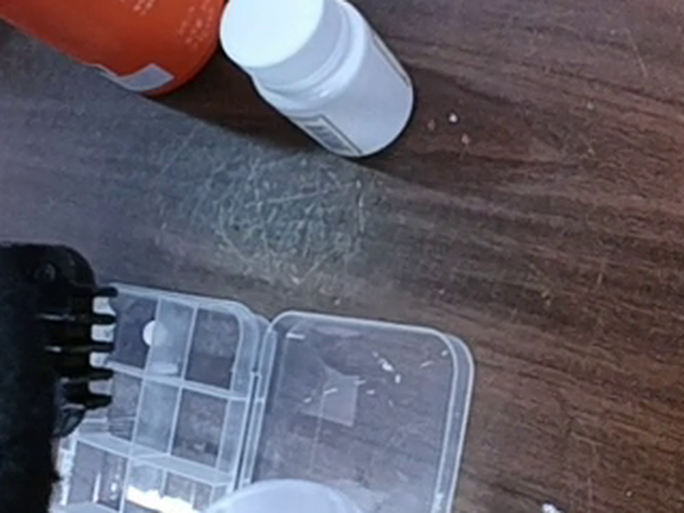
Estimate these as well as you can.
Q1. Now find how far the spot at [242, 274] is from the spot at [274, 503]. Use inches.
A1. 5.5

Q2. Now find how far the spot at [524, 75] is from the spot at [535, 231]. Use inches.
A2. 1.8

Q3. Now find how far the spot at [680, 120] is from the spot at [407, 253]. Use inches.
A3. 3.3

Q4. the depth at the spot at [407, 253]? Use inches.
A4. 8.0

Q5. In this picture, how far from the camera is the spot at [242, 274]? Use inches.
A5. 8.8

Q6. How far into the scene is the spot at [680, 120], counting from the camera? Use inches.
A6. 7.0

